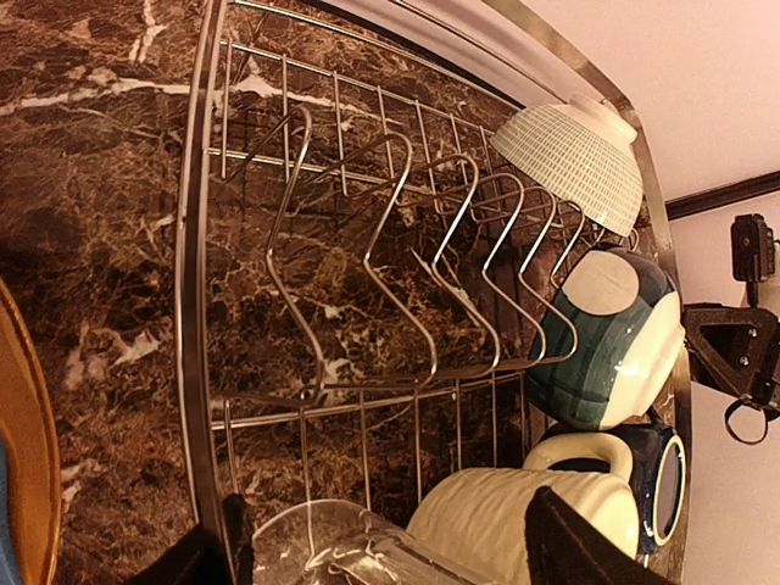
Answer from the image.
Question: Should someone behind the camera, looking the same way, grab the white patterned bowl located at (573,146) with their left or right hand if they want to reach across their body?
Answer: left

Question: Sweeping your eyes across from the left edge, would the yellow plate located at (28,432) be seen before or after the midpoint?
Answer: before

